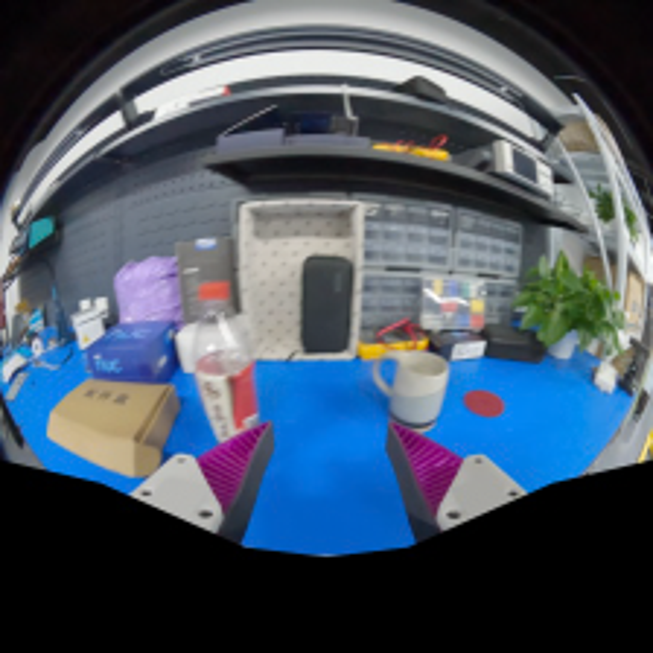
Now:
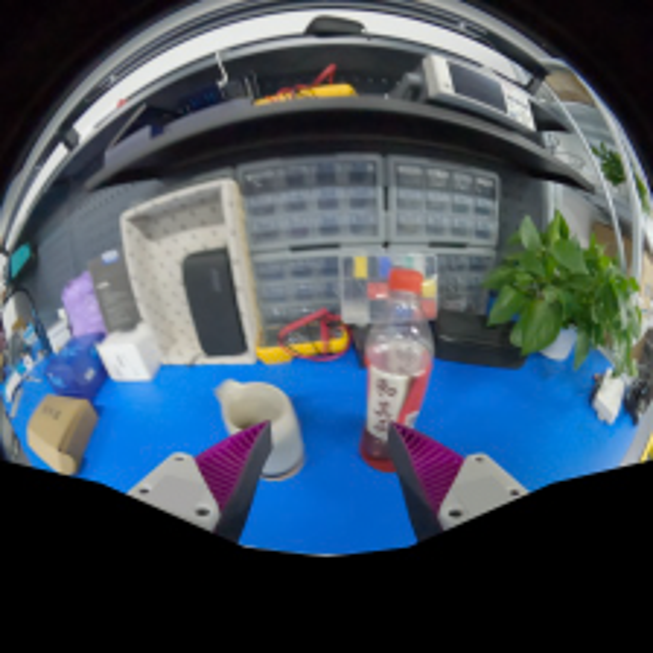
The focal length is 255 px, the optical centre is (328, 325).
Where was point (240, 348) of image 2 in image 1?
[342, 346]
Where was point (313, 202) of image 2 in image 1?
[405, 234]
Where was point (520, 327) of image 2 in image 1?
[541, 330]
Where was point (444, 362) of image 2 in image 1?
[491, 359]
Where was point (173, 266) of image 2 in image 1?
[278, 267]
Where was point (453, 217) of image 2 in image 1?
[492, 255]
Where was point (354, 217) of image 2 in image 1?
[432, 250]
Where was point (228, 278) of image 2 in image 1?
[349, 282]
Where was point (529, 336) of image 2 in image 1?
[549, 333]
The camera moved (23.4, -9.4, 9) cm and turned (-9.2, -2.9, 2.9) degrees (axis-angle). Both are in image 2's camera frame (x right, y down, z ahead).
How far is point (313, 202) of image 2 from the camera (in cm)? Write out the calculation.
Same point in image 1: (405, 234)
Lens distortion: too large to triangulate
Estimated depth ≈ 43.9 cm
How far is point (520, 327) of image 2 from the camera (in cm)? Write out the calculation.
Same point in image 1: (541, 330)
Lens distortion: too large to triangulate
Estimated depth ≈ 33.4 cm
